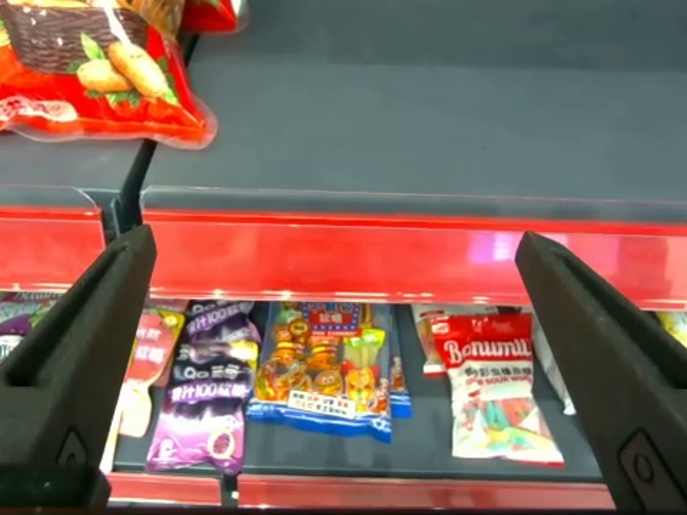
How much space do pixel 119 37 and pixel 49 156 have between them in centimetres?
6.3

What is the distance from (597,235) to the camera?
0.205 meters

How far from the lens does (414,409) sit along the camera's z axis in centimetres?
53.9

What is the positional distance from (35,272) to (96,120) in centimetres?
7.6

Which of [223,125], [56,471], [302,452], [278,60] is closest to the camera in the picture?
[56,471]

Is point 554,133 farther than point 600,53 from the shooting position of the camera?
No

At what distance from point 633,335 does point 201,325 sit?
542 mm

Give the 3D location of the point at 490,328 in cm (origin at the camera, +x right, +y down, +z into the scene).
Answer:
(17.3, 8.5, 58.0)

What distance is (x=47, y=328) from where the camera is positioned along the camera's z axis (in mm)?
85

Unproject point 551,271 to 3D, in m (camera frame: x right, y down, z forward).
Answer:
(0.048, 0.003, 0.114)

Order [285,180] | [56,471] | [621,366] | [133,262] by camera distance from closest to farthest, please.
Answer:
[56,471], [621,366], [133,262], [285,180]

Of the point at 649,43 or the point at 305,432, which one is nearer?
the point at 649,43

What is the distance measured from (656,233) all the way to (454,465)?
1.229 ft

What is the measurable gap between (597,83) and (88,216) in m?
0.279

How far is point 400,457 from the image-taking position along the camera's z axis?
19.83 inches

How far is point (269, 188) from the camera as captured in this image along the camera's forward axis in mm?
202

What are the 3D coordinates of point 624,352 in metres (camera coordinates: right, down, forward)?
(0.050, 0.017, 0.089)

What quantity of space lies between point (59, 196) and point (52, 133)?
0.043m

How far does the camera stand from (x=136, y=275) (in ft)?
0.363

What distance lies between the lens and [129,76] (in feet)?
0.692

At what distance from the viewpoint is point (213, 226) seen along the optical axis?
19.5cm

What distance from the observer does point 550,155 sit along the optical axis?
0.761 feet

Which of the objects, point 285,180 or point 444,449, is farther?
point 444,449
